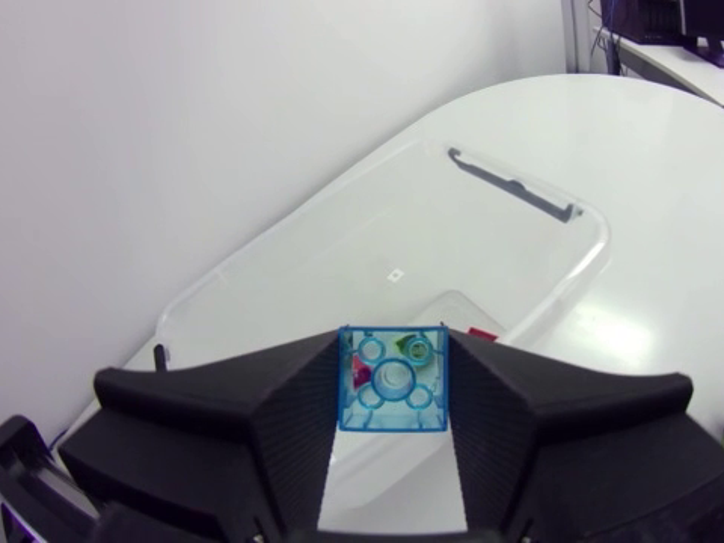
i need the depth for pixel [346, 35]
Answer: 496 mm.
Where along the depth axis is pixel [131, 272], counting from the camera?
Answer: 457 mm.
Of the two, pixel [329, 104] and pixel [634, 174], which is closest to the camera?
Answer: Pixel [634, 174].
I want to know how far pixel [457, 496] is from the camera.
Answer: 239 mm.
